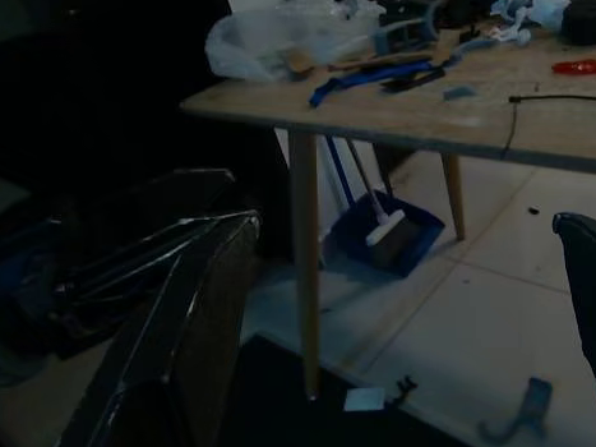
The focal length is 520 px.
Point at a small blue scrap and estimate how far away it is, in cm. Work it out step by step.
Location: (527, 406)
Edge pixels: (494, 445), (552, 394)
Span in the image = √((552 − 494)² + (445 − 394)²) = 77 px
Physical span ≈ 14.7 cm
Distance from the camera = focal length × physical span / span in the image = 520 × 14.7 / 77 = 99.3 cm
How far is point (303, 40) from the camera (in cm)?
82.7
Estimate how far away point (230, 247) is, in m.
0.10
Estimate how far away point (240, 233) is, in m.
0.11
